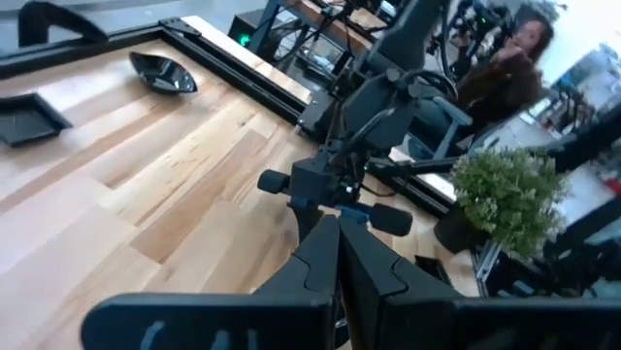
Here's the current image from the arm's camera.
point [191, 190] distance to camera: 15.3 in
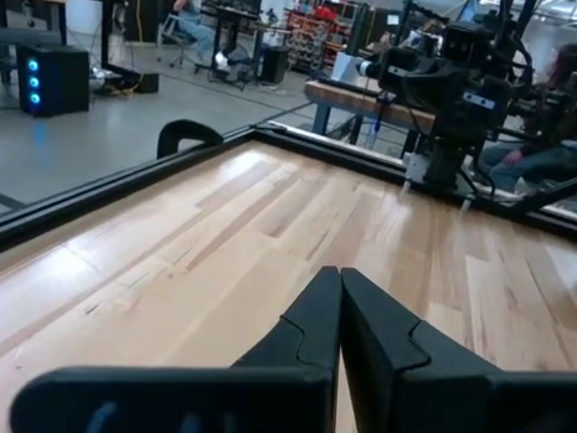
point [496, 75] distance to camera: 21.9 in
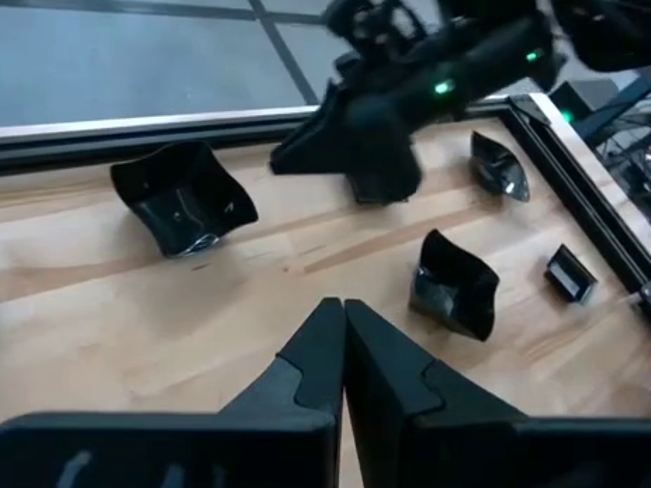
point [287, 307] distance to camera: 14.6 in
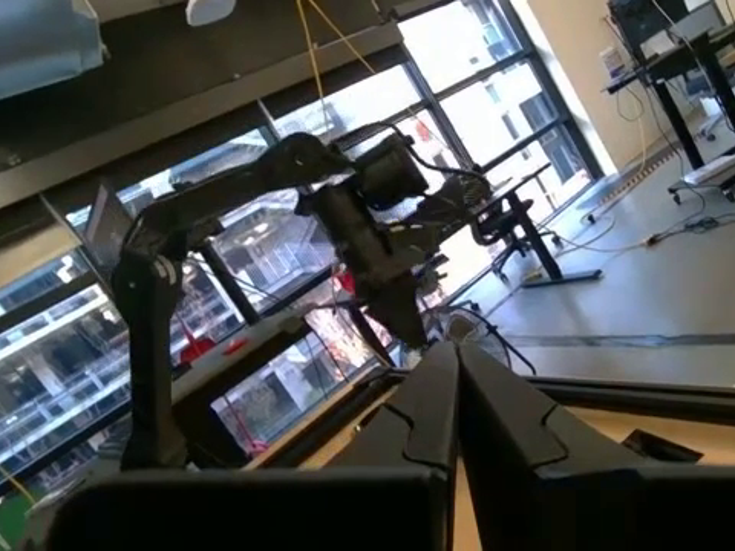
point [71, 245] distance to camera: 129.6 in
